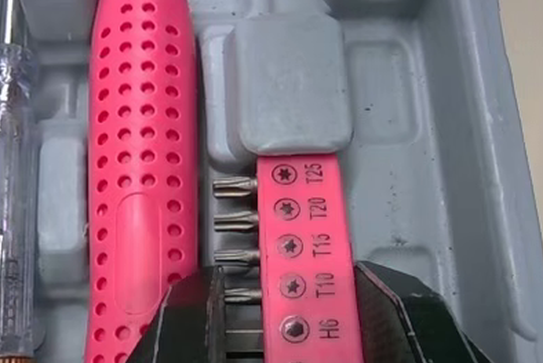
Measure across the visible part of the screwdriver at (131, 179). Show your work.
Physical size ≈ 2.0 cm
Edge pixels: (88, 178), (196, 182)
Size in pixels = √((196 - 88)² + (182 - 178)²) = 108 px
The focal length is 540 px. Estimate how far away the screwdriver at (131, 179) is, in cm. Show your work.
Distance = focal length × physical size / size in pixels = 540 × 2.0 / 108 = 10.0 cm
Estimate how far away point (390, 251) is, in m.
0.108
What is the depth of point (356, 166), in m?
0.114
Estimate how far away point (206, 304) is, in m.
0.079
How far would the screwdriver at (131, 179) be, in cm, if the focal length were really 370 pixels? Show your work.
Distance = focal length × physical size / size in pixels = 370 × 2.0 / 108 = 6.9 cm
